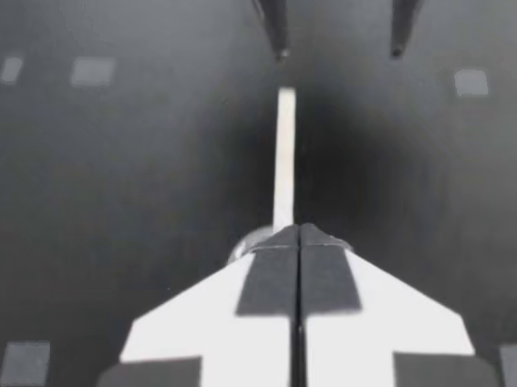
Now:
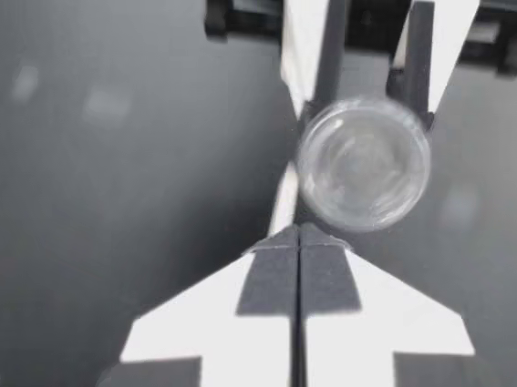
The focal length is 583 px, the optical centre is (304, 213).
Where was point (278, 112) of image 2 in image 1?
[263, 29]
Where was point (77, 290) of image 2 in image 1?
[102, 254]
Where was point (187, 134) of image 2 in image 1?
[175, 76]
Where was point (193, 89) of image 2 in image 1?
[172, 27]
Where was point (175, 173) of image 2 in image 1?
[171, 119]
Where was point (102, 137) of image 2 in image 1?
[93, 100]
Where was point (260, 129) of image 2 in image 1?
[247, 53]
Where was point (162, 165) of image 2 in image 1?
[157, 114]
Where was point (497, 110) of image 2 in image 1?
out of view
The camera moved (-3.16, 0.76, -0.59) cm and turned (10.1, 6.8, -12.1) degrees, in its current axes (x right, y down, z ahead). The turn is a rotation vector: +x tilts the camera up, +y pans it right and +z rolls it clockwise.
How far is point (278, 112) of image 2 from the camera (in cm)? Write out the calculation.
Match in image 1: (263, 29)
Lens distortion: small
Corrected for the turn = (263, 29) rotated by (-10.1, -6.8, 12.1) degrees = (224, 124)
Disparity in x = 224 − 278 = -54 px
Pixels from centre = 224 − 304 = -80 px
Depth = (focal length × move right − pixels from centre × move ahead) ÷ disparity = (583 × (-3.16) − (-80) × (-0.59)) ÷ (-54) = (-1842.28 − 47.2) ÷ (-54) = -1889.48 ÷ (-54) = 35.0 cm
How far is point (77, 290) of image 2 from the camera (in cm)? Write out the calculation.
Match in image 1: (102, 254)
Lens distortion: small
Corrected for the turn = (102, 254) rotated by (-10.1, -6.8, 12.1) degrees = (0, 309)
Disparity in x = 0 − 77 = -77 px
Pixels from centre = 0 − 304 = -304 px
Depth = (focal length × move right − pixels from centre × move ahead) ÷ disparity = (583 × (-3.16) − (-304) × (-0.59)) ÷ (-77) = (-1842.28 − 179.36) ÷ (-77) = -2021.64 ÷ (-77) = 26.3 cm
